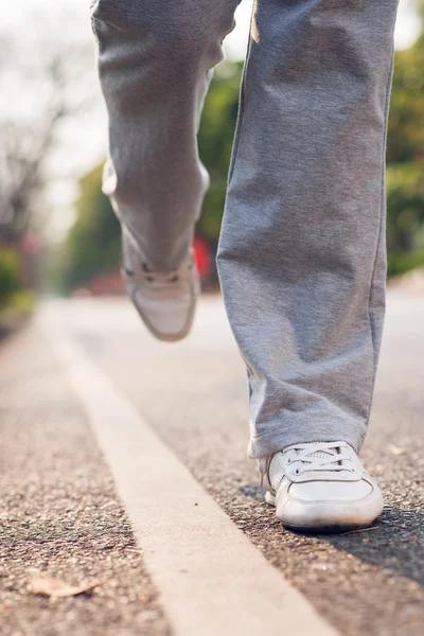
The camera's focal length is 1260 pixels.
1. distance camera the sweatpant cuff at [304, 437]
About 1.301 metres
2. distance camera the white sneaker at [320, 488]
About 1.260 metres
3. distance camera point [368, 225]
About 1.367 metres
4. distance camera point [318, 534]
About 1.229 metres
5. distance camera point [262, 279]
About 1.362 metres
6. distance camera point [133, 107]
About 1.551 metres
